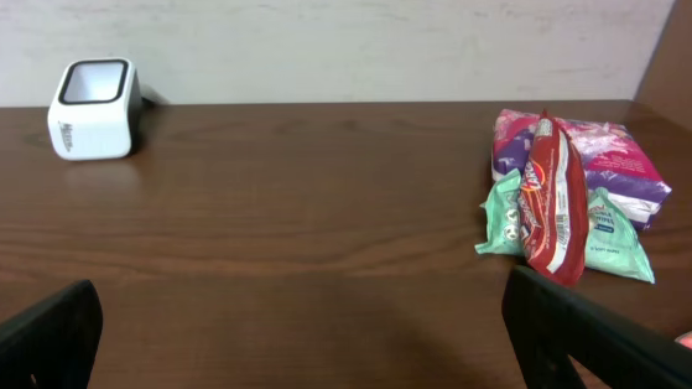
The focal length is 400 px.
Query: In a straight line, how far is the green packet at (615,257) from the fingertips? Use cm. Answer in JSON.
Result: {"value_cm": 32.8}
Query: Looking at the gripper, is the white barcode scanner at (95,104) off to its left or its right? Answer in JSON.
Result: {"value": "left"}
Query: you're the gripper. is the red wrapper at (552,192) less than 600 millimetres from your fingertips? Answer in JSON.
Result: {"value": true}
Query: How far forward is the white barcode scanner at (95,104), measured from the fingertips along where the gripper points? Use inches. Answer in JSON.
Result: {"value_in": 14.2}
